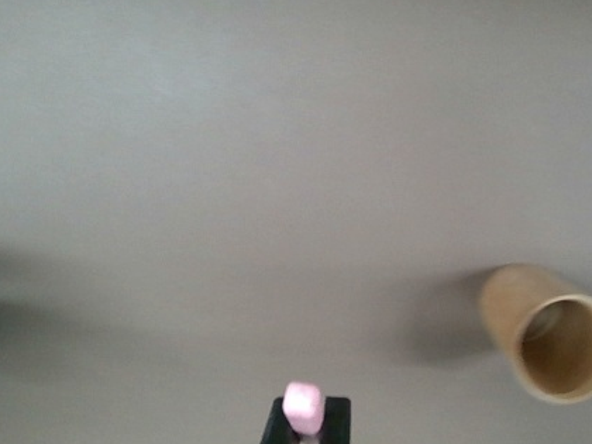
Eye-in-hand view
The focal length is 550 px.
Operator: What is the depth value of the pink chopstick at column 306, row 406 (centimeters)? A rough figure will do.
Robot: 14
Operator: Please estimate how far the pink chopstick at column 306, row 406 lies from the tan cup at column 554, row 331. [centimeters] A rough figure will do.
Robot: 42
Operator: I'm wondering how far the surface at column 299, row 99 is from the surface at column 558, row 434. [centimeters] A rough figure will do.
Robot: 42
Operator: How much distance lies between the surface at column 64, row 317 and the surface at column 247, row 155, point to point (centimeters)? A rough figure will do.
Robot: 25
